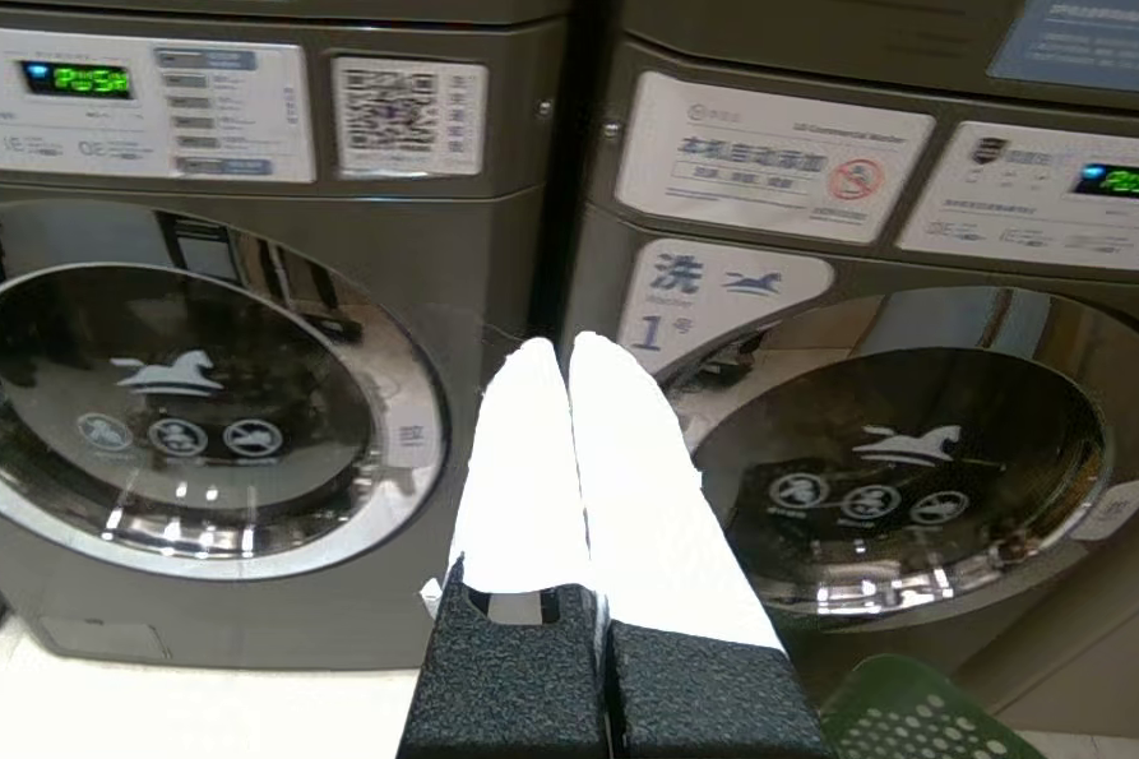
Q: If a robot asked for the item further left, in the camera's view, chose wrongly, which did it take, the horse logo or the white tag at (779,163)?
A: the white tag
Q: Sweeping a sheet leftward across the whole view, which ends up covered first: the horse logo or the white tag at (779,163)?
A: the white tag
